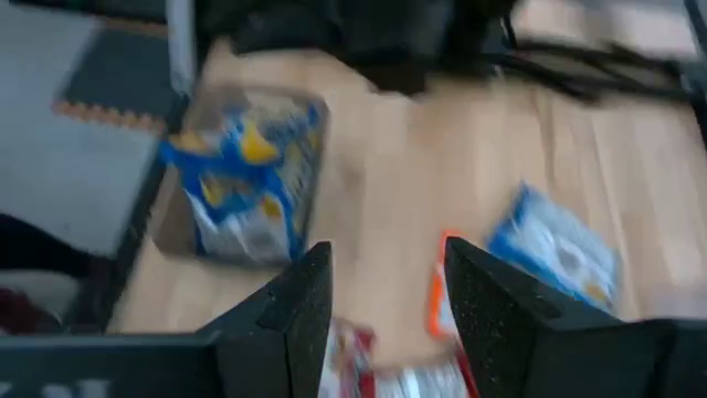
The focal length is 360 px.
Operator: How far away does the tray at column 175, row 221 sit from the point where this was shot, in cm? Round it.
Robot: 41 cm
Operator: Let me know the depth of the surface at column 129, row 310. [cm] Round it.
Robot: 37 cm
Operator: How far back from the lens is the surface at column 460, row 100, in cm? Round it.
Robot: 51 cm
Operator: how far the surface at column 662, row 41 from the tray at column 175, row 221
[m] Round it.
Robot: 0.79 m
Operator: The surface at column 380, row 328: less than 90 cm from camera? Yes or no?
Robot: Yes
